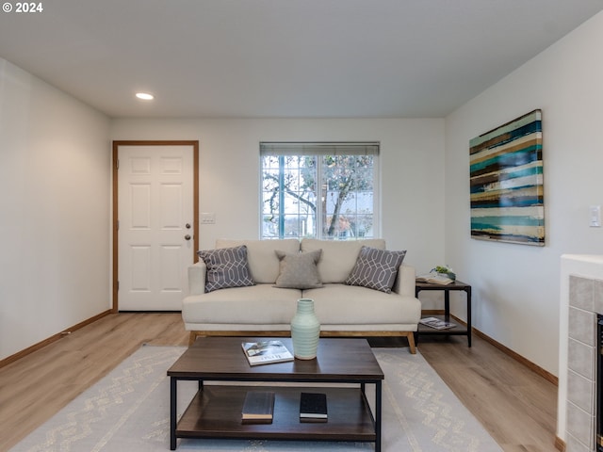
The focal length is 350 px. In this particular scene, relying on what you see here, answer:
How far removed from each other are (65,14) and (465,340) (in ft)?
12.6

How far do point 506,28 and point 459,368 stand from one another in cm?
230

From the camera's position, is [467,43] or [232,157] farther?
[232,157]

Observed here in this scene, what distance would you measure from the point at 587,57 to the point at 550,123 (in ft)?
1.40

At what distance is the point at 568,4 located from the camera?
1.91 metres

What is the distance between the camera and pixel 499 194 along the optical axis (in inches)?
113

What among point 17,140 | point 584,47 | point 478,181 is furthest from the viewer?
point 478,181

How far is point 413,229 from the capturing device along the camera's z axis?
4094 millimetres

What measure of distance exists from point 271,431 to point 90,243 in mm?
3082

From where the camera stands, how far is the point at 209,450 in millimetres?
1640

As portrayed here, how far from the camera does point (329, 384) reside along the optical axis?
2.21 m

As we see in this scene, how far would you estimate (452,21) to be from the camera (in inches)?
81.5

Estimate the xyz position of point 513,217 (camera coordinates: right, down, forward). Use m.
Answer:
(1.65, -0.07, 2.72)

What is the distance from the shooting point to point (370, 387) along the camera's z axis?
2242 millimetres

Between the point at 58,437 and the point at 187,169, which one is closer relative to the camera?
the point at 58,437

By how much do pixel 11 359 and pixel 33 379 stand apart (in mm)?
495

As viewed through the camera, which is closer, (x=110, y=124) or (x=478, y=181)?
(x=478, y=181)

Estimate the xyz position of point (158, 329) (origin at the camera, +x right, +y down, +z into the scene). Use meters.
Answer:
(-1.41, 1.02, 3.47)

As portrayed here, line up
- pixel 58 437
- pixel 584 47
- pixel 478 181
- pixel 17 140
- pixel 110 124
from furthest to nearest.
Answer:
pixel 110 124 > pixel 478 181 > pixel 17 140 > pixel 584 47 > pixel 58 437

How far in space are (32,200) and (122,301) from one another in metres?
1.64

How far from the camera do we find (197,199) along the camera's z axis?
4.07 m

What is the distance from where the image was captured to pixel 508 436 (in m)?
1.74

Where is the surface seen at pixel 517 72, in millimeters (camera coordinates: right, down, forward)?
(1687, -1202, 2736)
